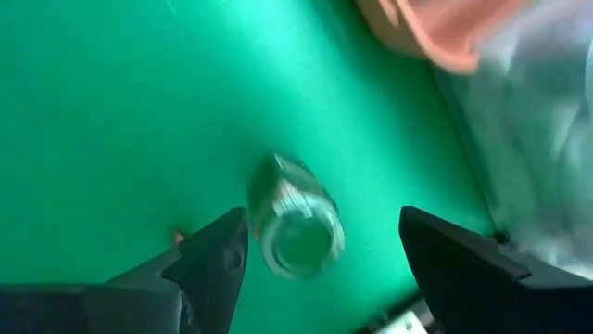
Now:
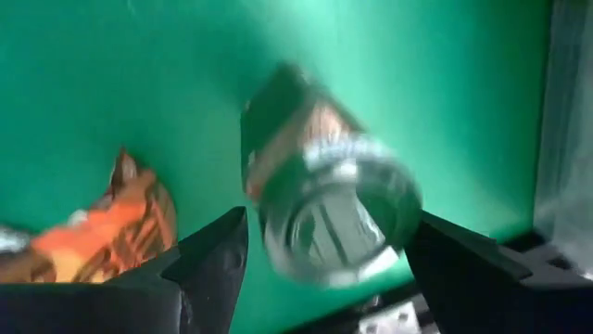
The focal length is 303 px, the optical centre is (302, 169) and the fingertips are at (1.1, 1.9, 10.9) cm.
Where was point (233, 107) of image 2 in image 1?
[242, 184]
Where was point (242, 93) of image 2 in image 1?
[246, 174]
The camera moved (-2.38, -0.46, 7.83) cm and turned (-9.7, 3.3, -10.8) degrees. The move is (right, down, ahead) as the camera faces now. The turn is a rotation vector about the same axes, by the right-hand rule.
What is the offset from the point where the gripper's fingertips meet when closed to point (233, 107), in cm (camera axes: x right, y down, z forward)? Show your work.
Same point in image 1: (242, 184)
Lens distortion: small, but there's too little parallax to triangulate reliably
Depth ≈ 17.2 cm
Right of the camera = (x - centre x) × depth / focal length = (233 - 302) × 17.2 / 303 = -3.9 cm
Down from the camera = (y - centre y) × depth / focal length = (107 - 169) × 17.2 / 303 = -3.5 cm
Offset = (right, down, depth) - fingertips = (-3.9, -3.5, 17.2) - (1.1, 1.9, 10.9) = (-5.0, -5.4, 6.3) cm
Between the fingers? no
